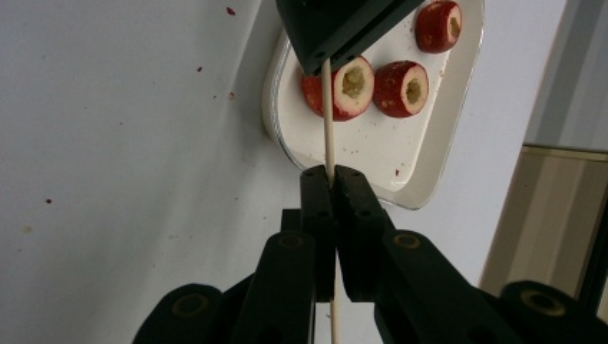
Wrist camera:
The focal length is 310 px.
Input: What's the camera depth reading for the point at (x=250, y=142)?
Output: 12.9 cm
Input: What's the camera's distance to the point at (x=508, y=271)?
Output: 112.0 cm
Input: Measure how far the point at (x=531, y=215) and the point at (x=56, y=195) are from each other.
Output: 139.5 cm
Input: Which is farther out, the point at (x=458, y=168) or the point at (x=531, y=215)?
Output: The point at (x=531, y=215)
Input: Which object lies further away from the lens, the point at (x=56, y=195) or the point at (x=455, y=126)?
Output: The point at (x=455, y=126)
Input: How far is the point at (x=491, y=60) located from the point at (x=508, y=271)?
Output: 111.5 cm
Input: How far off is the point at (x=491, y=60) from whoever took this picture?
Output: 28.2 cm
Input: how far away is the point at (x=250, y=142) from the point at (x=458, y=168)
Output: 21.8 cm
